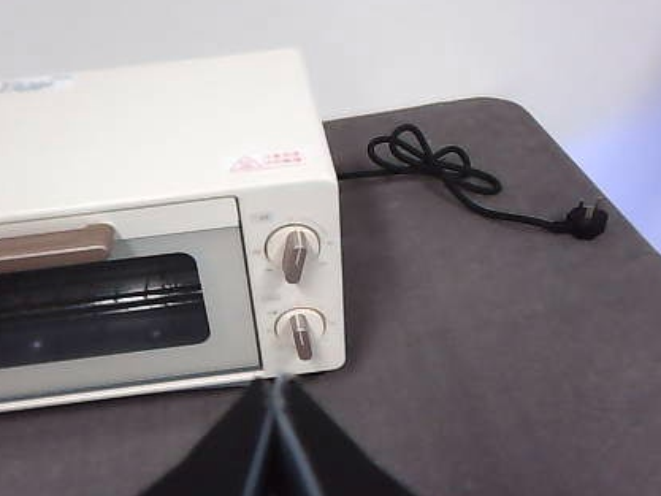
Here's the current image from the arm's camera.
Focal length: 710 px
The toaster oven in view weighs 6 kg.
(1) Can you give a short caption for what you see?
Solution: Toaster oven on a dark table, unplugged
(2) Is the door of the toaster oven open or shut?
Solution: The toaster oven's door is shut.
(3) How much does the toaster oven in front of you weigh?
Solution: The toaster oven weighs 6 kg.
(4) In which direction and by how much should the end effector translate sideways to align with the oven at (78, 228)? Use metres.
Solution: left: 0.125
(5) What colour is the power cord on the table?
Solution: Black
